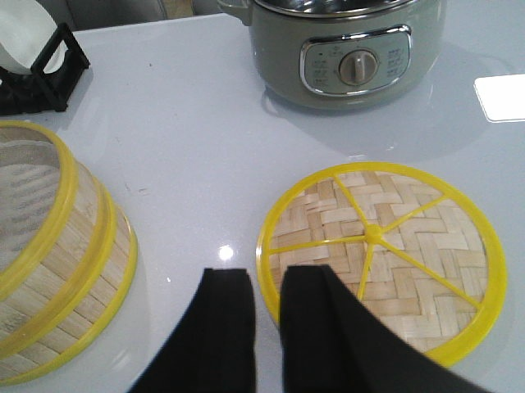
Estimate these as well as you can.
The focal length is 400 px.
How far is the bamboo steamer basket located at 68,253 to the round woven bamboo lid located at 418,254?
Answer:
Approx. 0.296 meters
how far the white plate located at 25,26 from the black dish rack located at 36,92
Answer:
Approx. 0.099 meters
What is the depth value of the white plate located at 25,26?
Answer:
Approx. 0.612 meters
